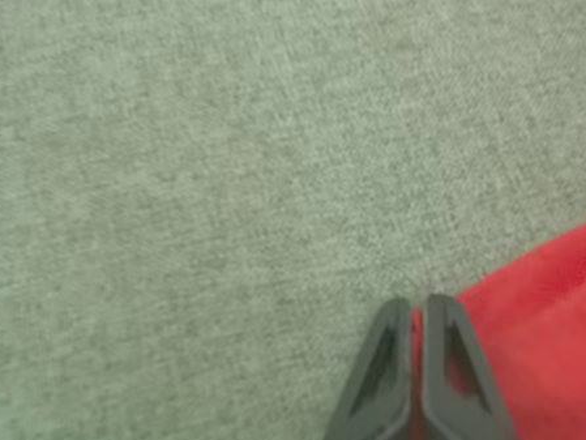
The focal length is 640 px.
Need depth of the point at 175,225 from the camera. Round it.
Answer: 11cm
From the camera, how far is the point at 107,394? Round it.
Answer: 9cm
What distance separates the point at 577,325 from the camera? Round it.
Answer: 9cm
